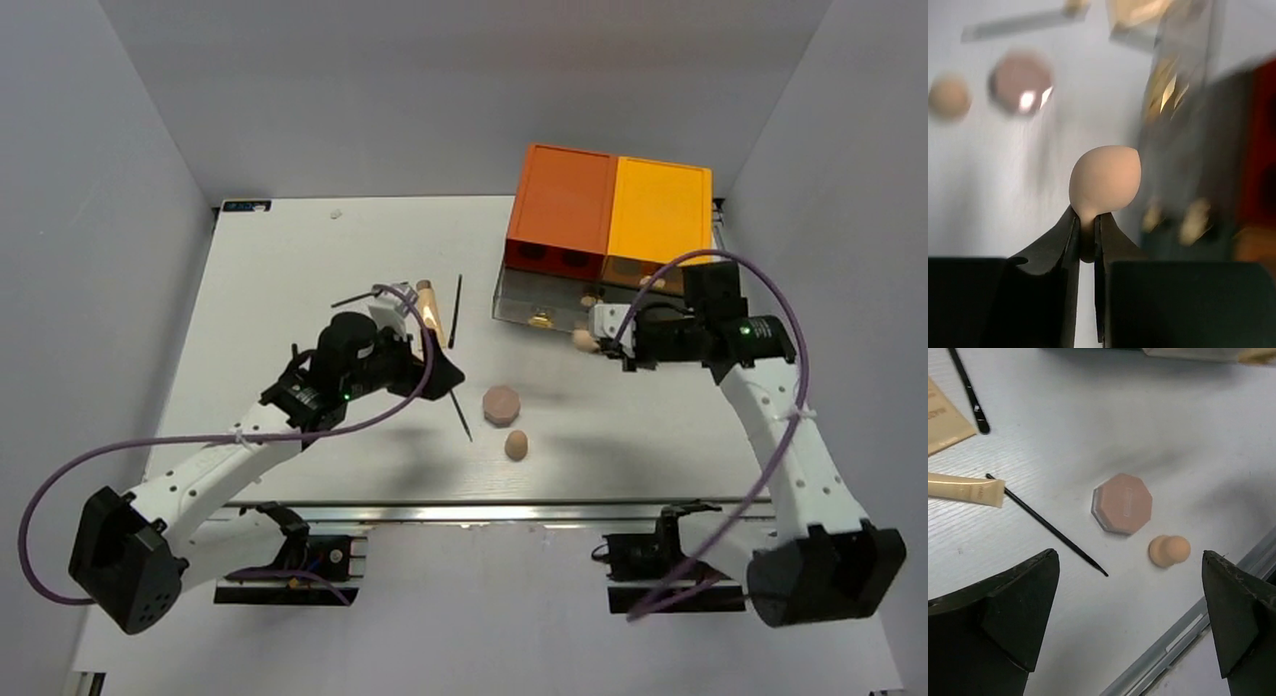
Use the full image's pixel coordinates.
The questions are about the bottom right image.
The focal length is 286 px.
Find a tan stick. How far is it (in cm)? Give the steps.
Position in the image: (956, 488)
Edge pixels: (956, 499), (959, 476)
Apparent span = sqrt((959 - 956)**2 + (499 - 476)**2) = 23 px
Physical span ~ 2.1 cm
Distance = focal length * physical span / apparent span = 286 * 2.1 / 23 = 26.1 cm
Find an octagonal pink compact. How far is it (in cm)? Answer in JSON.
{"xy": [1122, 502], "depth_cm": 31.4}
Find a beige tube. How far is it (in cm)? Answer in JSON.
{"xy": [934, 410], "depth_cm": 24.8}
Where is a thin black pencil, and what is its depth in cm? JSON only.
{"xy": [1053, 530], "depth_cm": 29.8}
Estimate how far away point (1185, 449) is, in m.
0.411
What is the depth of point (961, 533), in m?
0.258
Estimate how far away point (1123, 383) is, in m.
0.368
